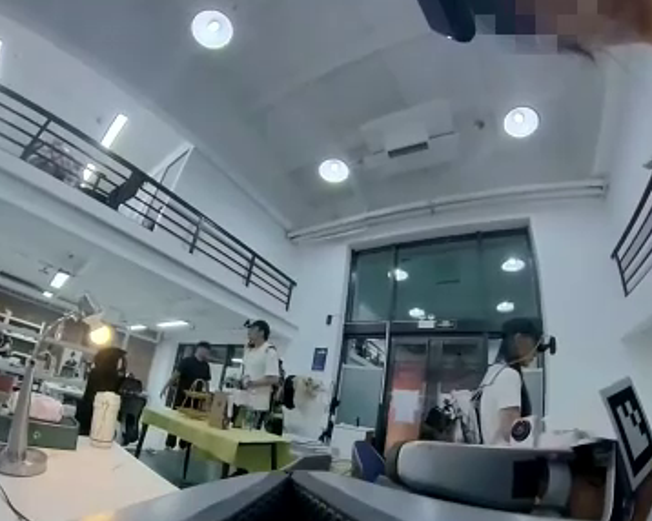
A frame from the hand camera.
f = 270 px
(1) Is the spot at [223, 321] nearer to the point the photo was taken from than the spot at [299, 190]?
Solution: Yes
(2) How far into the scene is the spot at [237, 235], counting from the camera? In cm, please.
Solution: 505 cm
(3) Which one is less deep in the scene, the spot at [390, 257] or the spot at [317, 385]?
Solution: The spot at [317, 385]
